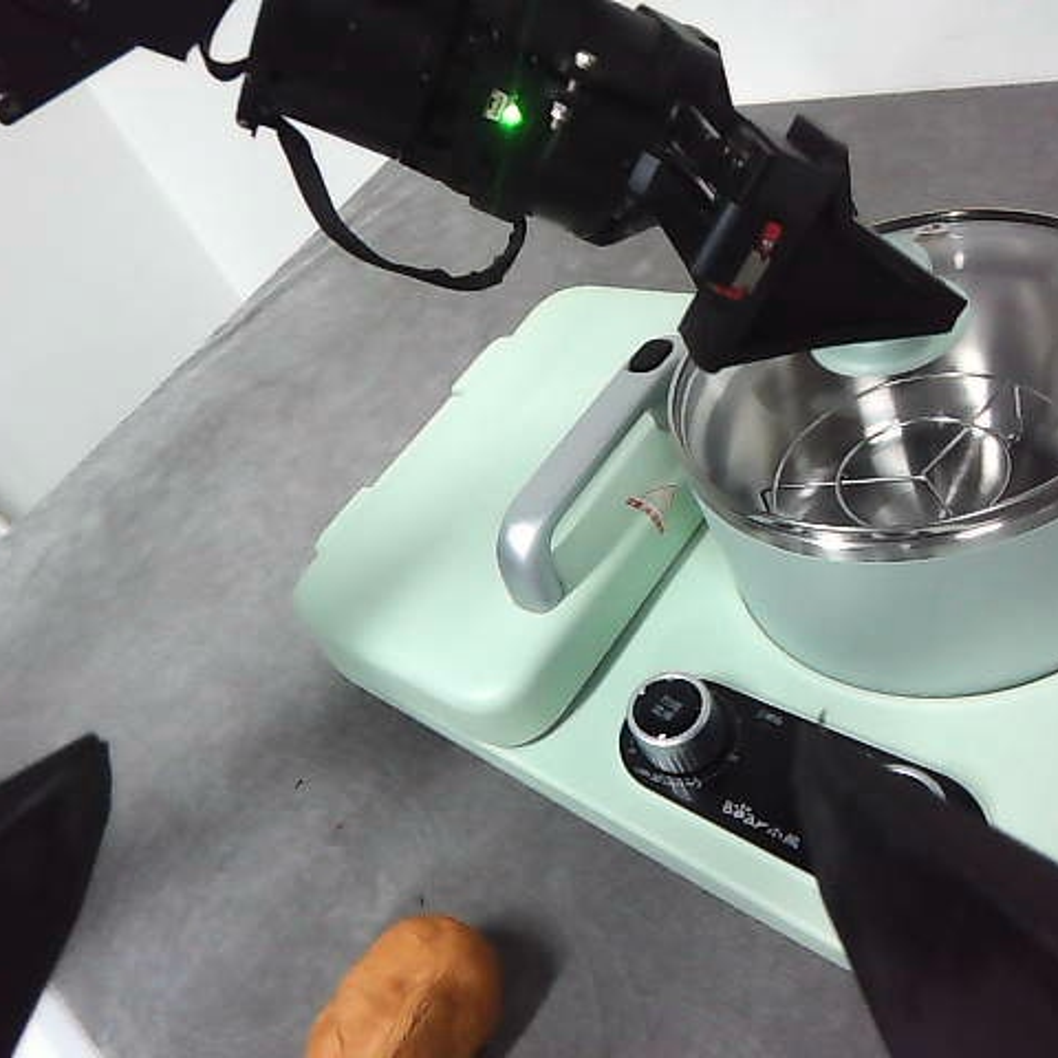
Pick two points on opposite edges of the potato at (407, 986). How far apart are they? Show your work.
Physical span: about 6.5 cm
Opposite edges: (338, 986), (503, 986)
Span in pixels = 503 - 338 = 165 px
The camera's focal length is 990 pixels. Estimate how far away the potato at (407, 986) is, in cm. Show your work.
Distance = focal length * physical span / span in pixels = 990 * 6.5 / 165 = 39.0 cm
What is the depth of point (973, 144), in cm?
63.3
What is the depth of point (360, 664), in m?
0.469
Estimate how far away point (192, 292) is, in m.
1.698
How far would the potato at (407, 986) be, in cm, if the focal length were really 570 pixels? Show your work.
Distance = focal length * physical span / span in pixels = 570 * 6.5 / 165 = 22.5 cm
